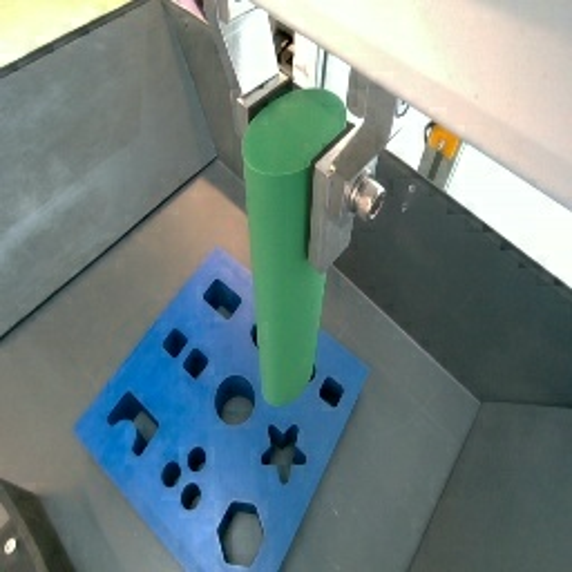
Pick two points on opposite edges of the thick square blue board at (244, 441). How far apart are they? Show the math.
Actual size ≈ 22.6 cm
Edges: (132, 353), (311, 495)
Apparent size = √((311 − 132)² + (495 − 353)²) = 228 px
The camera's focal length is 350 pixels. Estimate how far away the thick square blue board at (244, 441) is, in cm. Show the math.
Depth = focal length × actual size ÷ apparent size = 350 × 22.6 ÷ 228 = 34.7 cm
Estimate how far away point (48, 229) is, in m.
0.474
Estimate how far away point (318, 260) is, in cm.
13.7
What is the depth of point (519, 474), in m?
0.347
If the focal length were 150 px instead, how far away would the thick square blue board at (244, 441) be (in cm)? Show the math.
Depth = focal length × actual size ÷ apparent size = 150 × 22.6 ÷ 228 = 14.9 cm
